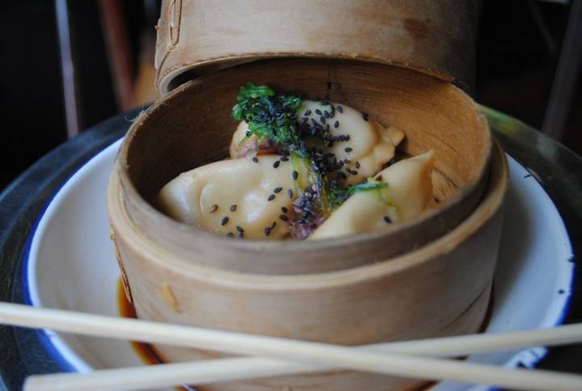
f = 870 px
farther one between the dumpling at (341, 124) and the blue rim of plate at (69, 367)	the dumpling
the dumpling at (341, 124) estimated length	7.3 cm
the blue rim of plate at (69, 367) maximum length	20.3 cm
estimated width of the green seaweed garnish	3.1 cm
the green seaweed garnish camera depth	37.1 cm
distance from the dumpling at (341, 124) to the green seaweed garnish at (295, 146)	3.1 cm
